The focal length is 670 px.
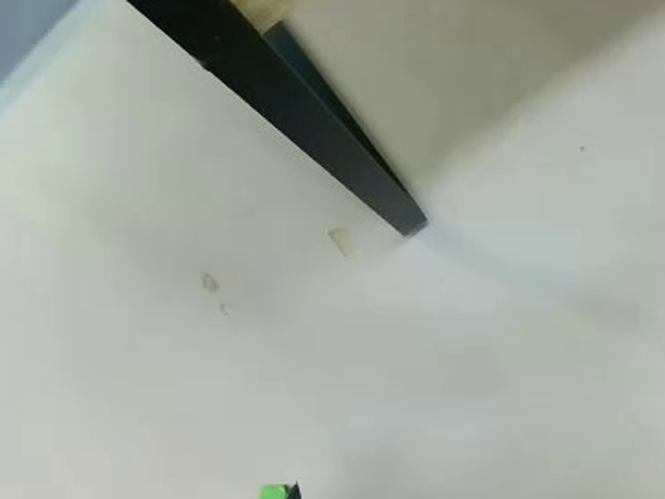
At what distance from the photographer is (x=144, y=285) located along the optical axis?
29.0 centimetres

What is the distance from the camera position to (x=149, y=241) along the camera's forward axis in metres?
0.293

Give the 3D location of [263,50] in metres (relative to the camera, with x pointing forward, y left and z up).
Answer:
(0.119, 0.013, 0.036)

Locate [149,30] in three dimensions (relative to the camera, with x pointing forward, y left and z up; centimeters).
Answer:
(31.9, 9.5, 11.0)

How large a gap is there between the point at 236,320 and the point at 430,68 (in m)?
0.129

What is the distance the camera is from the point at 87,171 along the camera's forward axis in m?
0.314

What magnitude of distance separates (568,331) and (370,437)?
8.4 centimetres

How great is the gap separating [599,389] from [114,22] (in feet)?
0.959

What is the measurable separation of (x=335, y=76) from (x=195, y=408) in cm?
15.0

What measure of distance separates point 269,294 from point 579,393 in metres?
0.126

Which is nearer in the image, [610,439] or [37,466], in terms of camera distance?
[610,439]

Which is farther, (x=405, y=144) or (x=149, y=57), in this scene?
(x=149, y=57)

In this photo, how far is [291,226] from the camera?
0.270 meters

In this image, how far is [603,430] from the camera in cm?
21.6

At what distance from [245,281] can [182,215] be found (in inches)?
1.74

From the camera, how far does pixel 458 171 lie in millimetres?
251

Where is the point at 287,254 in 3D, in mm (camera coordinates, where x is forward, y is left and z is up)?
(269, 18, -2)

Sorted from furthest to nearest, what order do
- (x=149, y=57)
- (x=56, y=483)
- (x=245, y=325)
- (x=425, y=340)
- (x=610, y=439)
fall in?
(x=149, y=57) > (x=56, y=483) > (x=245, y=325) > (x=425, y=340) > (x=610, y=439)

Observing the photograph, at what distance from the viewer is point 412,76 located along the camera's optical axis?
26.5 centimetres

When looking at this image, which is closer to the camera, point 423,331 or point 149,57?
point 423,331

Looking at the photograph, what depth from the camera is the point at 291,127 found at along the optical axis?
146 millimetres

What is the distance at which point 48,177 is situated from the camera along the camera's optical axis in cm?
32.3

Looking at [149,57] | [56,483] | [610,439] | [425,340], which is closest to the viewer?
[610,439]
